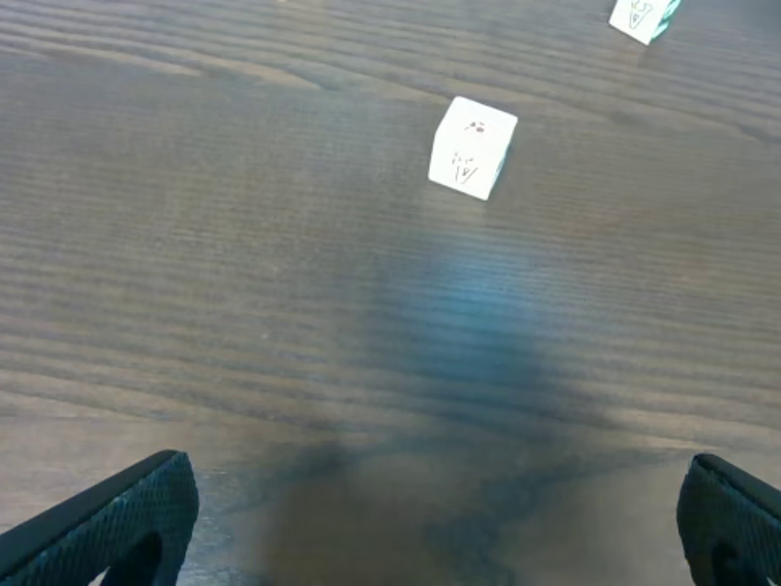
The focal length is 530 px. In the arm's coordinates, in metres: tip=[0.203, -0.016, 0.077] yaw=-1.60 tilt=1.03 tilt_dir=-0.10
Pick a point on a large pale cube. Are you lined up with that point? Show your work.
Large pale cube: pixel (633, 23)
Spot straight below the gripper: (394, 545)
Offset right in the picture: about 0.135 m
Offset up in the picture: about 0.304 m
Picture right, in the arm's axes = (cos(yaw), sin(yaw)) = (cos(-1.60), sin(-1.60)) = (-0.029, -1.000)
Picture up, in the arm's axes = (-sin(yaw), cos(yaw)) = (1.000, -0.029)
Move = offset right * picture right + offset up * picture up = 0.135 * (-0.029, -1.000) + 0.304 * (1.000, -0.029) = (0.300, -0.144) m
New position = tip + move = (0.203, -0.016) + (0.300, -0.144) = (0.503, -0.160) m
Distance to move = sqrt(0.300^2 + (-0.144)^2) = 0.333 m
Lined up (within 0.02 m)? 0.333 >= 0.02, so no
